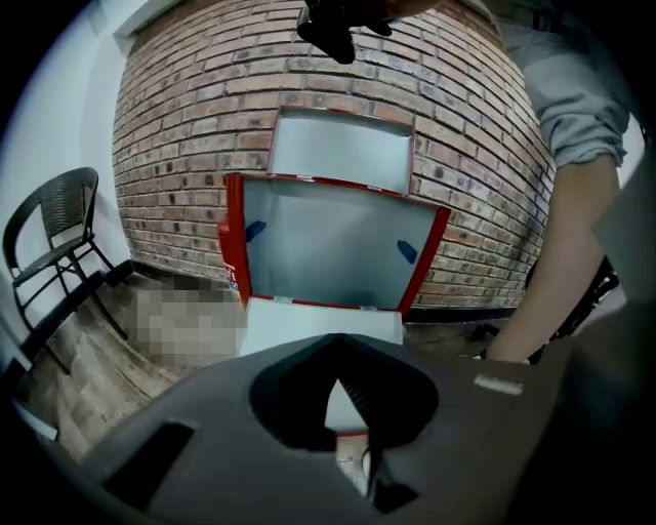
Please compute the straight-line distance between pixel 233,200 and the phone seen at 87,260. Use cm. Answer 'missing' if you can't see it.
missing

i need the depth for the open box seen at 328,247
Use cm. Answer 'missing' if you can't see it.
That's 42.1 cm.

